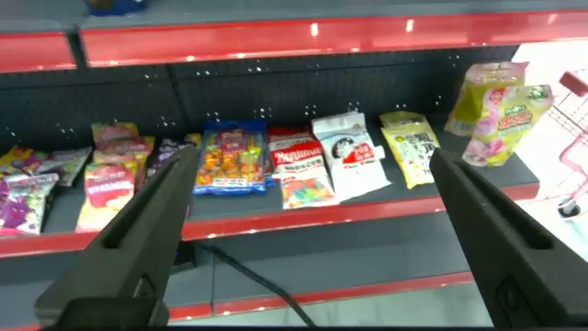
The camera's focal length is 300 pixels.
The snack bags near x=230, y=165 and the point at x=173, y=50 sit about 37.6 cm from each other.
The point at x=390, y=136 and the point at x=443, y=125 sit about 19.5 cm from each other.
The point at x=442, y=252 and the point at x=511, y=253 sit about 109.4 cm from each other.
The point at x=285, y=241 and the point at x=549, y=272 sit about 99.8 cm from each other.
The point at x=442, y=252 sits 103.6 cm from the camera.
